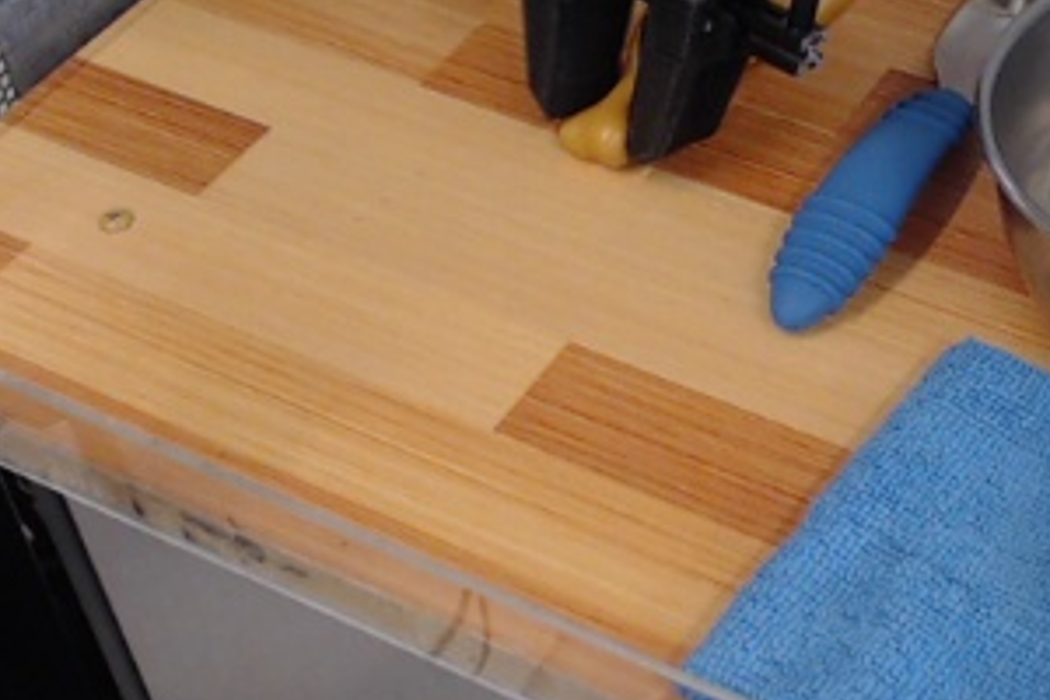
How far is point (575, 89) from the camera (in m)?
0.53
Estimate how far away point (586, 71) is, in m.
0.53
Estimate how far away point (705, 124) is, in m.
0.52
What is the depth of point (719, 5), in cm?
48.8
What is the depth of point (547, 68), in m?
0.52
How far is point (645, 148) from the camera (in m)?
0.51
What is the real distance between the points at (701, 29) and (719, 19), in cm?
0.6
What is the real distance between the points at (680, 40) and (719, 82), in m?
0.03
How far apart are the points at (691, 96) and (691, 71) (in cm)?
0.7
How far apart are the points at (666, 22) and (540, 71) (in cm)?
4.8
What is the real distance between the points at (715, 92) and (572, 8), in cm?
4.0
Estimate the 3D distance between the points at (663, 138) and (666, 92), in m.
0.01
